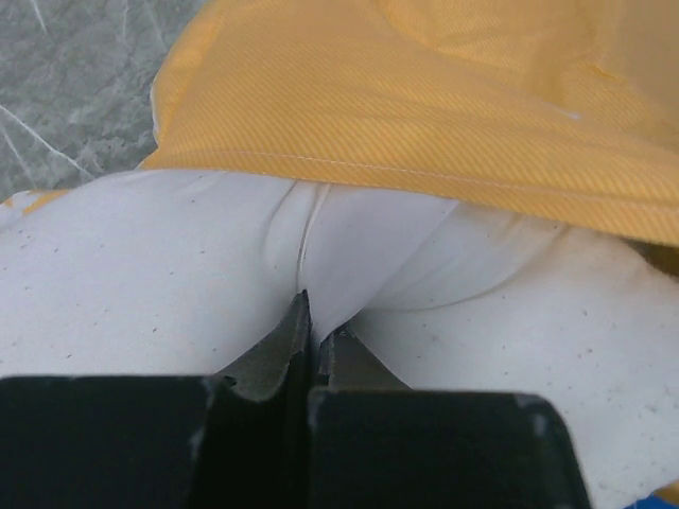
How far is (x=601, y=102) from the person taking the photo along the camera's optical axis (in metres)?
0.272

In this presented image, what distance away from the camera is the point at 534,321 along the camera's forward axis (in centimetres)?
14.7

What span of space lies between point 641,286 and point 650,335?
19 mm

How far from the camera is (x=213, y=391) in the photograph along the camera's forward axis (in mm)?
37

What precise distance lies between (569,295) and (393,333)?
0.067 meters

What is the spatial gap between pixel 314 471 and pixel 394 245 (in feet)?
0.392

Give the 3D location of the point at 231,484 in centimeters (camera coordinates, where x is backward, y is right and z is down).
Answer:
(-4.5, -1.2, 2.5)

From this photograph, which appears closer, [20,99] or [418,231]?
[418,231]

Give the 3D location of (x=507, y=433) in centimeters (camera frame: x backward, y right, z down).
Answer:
(-3.1, 1.3, 1.3)

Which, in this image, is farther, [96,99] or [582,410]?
[96,99]

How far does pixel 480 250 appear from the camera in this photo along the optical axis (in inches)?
5.91

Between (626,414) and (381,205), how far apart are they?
0.115 metres

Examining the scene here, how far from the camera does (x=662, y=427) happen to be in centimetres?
14.6

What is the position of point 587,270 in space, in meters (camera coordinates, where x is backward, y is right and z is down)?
(-0.156, 0.095, 0.005)

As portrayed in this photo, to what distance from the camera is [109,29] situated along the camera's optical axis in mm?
305

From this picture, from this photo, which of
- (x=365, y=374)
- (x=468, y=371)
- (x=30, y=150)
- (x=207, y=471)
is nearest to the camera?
(x=207, y=471)

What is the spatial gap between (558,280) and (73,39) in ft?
1.158

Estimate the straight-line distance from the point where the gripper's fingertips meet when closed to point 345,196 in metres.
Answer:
0.041

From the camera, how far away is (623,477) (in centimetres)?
14.8

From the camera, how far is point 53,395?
1.29 inches

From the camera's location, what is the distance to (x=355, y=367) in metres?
0.085

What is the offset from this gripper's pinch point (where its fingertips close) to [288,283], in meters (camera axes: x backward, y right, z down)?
(-0.003, -0.012, -0.008)

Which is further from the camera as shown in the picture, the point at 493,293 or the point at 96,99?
the point at 96,99

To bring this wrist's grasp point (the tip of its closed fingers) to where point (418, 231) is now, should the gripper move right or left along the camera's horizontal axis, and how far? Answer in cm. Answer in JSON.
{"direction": "right", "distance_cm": 3.4}

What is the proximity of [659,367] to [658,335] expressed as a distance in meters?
0.012

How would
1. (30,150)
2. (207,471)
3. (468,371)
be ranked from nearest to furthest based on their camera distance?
(207,471)
(468,371)
(30,150)

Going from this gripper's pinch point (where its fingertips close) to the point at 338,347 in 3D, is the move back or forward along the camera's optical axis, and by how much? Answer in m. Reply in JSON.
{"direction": "back", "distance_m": 0.053}
